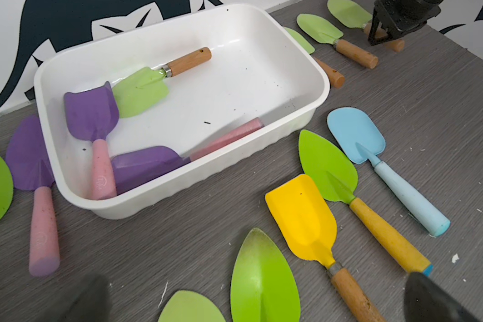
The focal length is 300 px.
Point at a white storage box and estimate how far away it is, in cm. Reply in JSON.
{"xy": [260, 78], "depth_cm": 51.6}
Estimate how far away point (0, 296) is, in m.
0.31
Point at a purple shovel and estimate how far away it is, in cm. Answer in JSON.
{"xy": [26, 157], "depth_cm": 39.4}
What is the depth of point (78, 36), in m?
0.48
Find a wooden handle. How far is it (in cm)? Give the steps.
Position in the image: (347, 49)
Edges: (335, 43), (376, 64)
Size in the image = √((376 − 335)² + (64 − 43)²) = 46 px
Real size ≈ 8.4 cm
Distance from the camera = focal length × real size ÷ size in the image = 300 × 8.4 ÷ 46 = 54.8 cm
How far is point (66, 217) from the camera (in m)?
0.36
